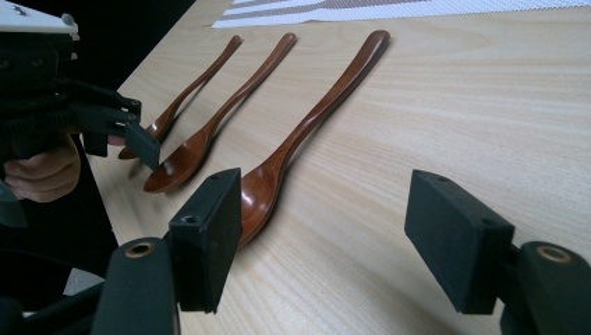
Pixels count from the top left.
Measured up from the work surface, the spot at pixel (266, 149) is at 0 mm.
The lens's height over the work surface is 124 mm.
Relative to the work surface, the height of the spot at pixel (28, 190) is 66 mm.
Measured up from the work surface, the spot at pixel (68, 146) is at 67 mm.
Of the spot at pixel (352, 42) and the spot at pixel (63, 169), the spot at pixel (63, 169) is higher.
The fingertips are 41 mm off the work surface.
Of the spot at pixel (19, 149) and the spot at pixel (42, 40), the spot at pixel (42, 40) is higher.
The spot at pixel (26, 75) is 117 mm above the work surface.
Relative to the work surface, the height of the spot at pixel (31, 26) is 132 mm.
